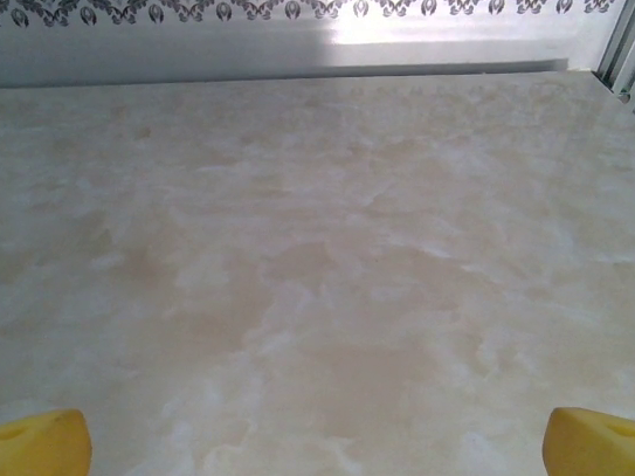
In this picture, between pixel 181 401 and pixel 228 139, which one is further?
pixel 228 139

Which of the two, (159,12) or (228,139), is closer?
(228,139)

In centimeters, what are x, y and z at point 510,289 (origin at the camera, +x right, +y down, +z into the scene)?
(9.6, 2.6, 22.7)

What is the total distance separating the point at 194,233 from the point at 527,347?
180 mm

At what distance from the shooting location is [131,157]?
1.042 ft

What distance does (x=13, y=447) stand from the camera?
0.071 metres

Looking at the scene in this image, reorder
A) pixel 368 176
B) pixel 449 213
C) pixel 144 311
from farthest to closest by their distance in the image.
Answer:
1. pixel 368 176
2. pixel 449 213
3. pixel 144 311

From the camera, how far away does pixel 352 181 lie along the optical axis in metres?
0.293

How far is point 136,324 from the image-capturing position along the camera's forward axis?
0.214 meters

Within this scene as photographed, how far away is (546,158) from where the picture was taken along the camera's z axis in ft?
1.016

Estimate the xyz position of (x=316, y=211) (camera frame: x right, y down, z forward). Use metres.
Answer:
(-0.001, -0.016, 0.273)

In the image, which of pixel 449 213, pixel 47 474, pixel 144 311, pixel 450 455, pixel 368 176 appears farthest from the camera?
pixel 368 176

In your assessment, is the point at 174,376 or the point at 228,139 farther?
the point at 228,139

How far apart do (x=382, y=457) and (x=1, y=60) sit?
47.8cm

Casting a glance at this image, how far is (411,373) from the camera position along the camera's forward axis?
193 mm

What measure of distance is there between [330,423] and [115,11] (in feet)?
1.299

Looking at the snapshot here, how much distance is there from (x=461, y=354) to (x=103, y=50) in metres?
0.409

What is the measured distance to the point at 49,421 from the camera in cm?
8.1

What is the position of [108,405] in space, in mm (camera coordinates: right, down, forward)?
(-86, 69, 184)

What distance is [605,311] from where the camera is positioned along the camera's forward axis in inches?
8.50

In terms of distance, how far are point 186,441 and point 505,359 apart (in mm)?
137

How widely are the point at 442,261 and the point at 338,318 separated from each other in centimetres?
6.7

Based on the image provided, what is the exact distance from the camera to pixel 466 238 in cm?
25.4
